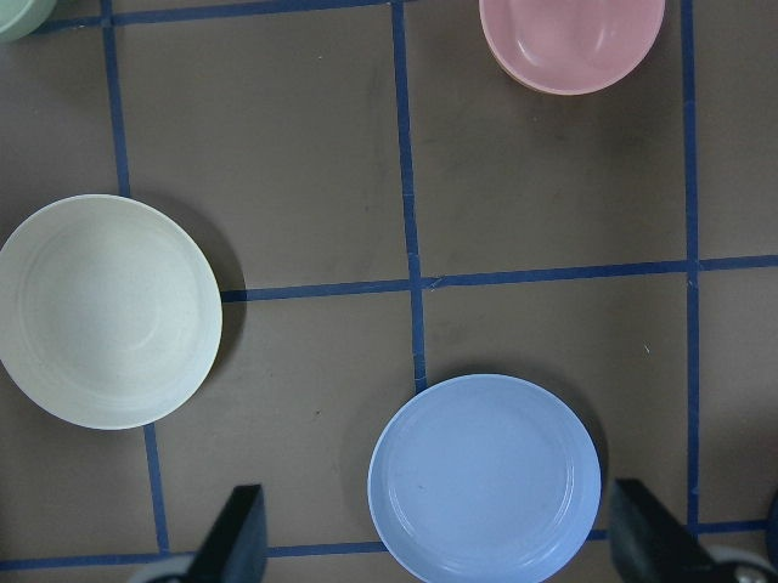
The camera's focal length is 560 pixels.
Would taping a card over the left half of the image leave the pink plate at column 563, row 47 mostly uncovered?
yes
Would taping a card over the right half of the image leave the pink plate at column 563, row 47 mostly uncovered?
no
